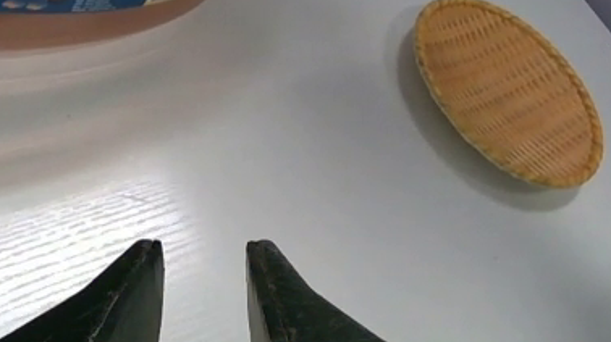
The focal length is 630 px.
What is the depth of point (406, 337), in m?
0.352
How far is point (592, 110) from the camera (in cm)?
51.0
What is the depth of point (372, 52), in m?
0.467
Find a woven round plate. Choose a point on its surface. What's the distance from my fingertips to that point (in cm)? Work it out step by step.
Where the fingertips would meet: at (200, 250), depth ≈ 14.9 cm
Woven round plate: at (508, 89), depth ≈ 50.2 cm
Forward = object depth − fingertip depth = 50.2 − 14.9 = 35.3 cm
Right of the fingertips ≈ 23.1 cm
Down from the fingertips ≈ -9.0 cm
Distance = √(forward² + right² + down²) = √(35.3² + 23.1² + (-9.0)²) = 43.1 cm
